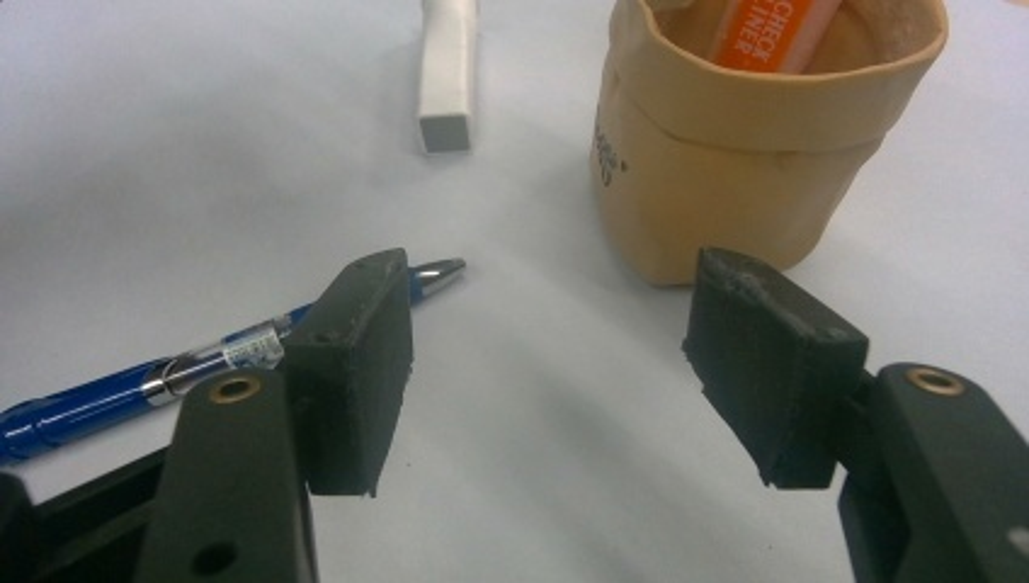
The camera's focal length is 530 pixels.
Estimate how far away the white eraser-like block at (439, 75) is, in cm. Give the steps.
Actual span: about 2.0 cm
Opposite edges: (420, 75), (470, 77)
Span in the image = sqrt((470 - 420)^2 + (77 - 75)^2) = 50 px
Distance from the camera = focal length * actual span / span in the image = 530 * 2.0 / 50 = 21.2 cm
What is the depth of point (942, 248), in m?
0.169
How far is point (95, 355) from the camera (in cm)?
16.0
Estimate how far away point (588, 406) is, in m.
0.145
